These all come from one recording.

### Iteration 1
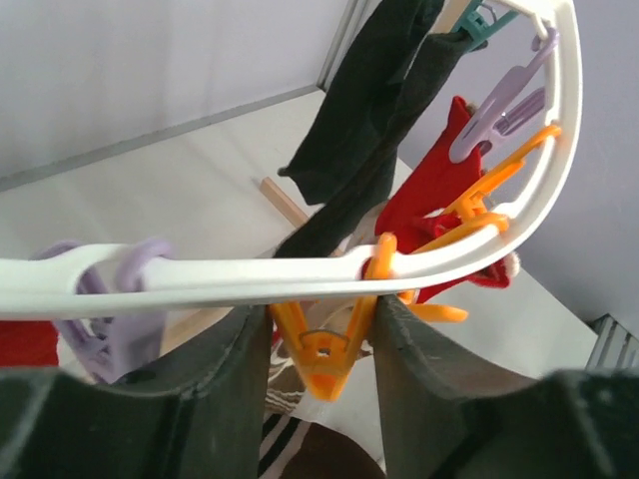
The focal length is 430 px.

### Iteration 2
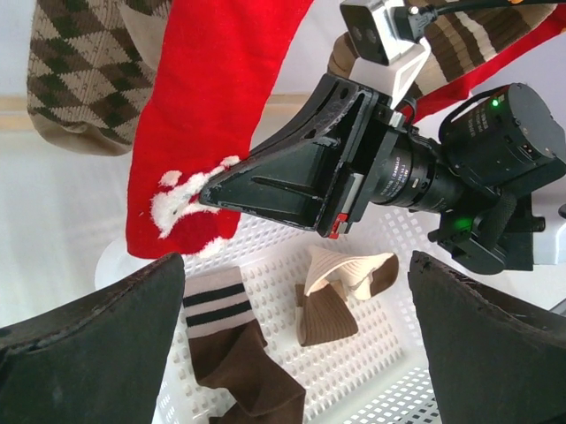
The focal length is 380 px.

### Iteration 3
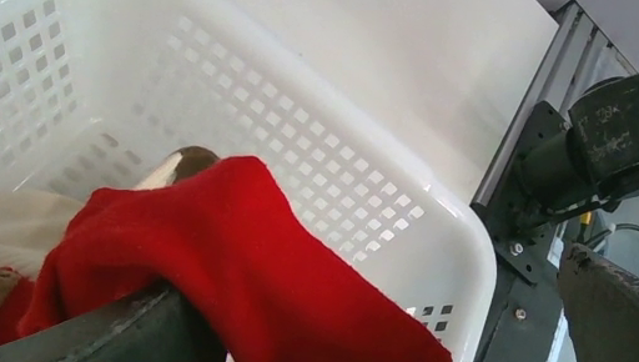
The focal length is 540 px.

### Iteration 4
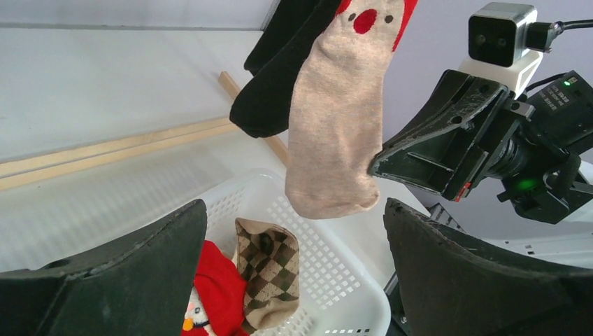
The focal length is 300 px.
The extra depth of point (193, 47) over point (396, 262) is 22in.
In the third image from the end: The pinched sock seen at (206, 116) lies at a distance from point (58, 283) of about 10in.
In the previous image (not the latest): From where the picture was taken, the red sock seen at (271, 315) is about 5in away.
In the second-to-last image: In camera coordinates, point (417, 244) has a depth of 12in.
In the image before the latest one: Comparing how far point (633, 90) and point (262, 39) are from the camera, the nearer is point (262, 39).
